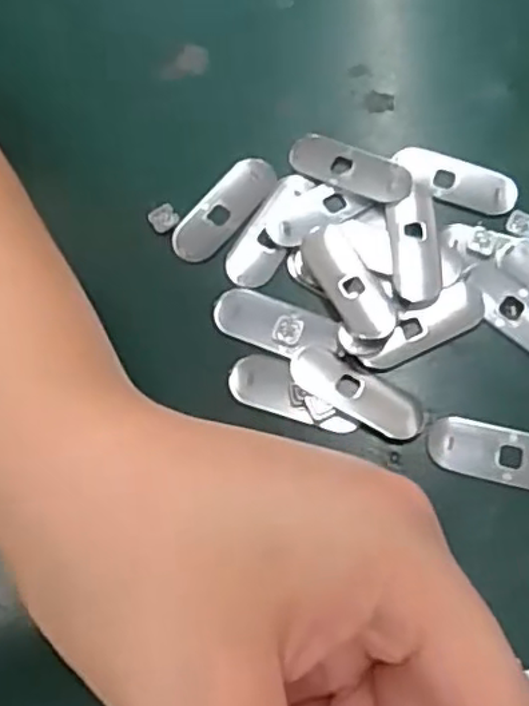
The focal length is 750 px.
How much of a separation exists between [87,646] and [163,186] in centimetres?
19.8

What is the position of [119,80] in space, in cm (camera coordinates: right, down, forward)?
(-6.0, -11.6, 31.8)

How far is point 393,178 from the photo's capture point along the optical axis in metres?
0.285

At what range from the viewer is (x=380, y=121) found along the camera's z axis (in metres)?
0.300

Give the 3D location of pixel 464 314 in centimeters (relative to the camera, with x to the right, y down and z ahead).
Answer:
(7.4, -1.5, 27.1)

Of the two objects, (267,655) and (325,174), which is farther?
(325,174)

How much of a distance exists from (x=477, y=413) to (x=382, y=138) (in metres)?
0.118

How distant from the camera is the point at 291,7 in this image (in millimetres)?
322

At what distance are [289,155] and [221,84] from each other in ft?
0.147

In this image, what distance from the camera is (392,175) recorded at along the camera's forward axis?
0.285 m

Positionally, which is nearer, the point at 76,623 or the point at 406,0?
the point at 76,623

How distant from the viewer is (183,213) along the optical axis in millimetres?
295

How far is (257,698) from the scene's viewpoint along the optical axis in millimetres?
129

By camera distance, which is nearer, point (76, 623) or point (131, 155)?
point (76, 623)

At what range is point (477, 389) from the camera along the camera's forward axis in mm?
264

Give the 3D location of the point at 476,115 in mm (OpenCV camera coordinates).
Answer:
(87, -97, 296)

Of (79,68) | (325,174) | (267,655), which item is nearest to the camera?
(267,655)

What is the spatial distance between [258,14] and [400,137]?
87mm

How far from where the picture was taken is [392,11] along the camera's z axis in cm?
31.3

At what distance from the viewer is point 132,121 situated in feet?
1.017

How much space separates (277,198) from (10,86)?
0.419ft

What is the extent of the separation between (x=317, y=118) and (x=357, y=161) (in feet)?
0.085

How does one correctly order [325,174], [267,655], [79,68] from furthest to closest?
[79,68] > [325,174] > [267,655]
